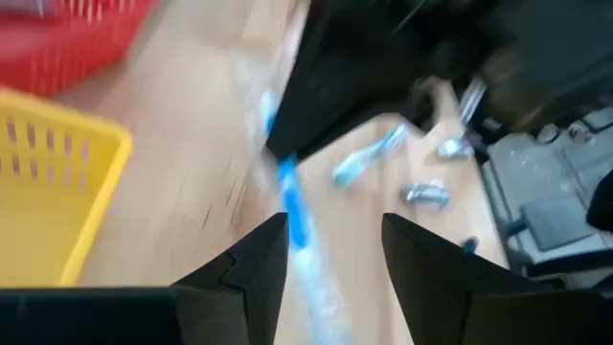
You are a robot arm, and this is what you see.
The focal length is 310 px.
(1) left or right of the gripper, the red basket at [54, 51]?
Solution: To line up with the red basket at [54, 51], the gripper must shift left.
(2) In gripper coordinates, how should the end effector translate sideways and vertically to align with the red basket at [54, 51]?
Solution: In the end effector's frame, pointing the fingers straight at the red basket at [54, 51] calls for a shift of 14.6 centimeters left and 6.2 centimeters up.
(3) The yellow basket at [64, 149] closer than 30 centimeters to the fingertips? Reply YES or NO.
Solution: YES
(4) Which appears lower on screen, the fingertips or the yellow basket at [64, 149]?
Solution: In the photo, the fingertips appear lower than the yellow basket at [64, 149].
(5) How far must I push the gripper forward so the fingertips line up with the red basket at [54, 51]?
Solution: To be level with the red basket at [54, 51], the gripper must still advance 7.9 centimeters.
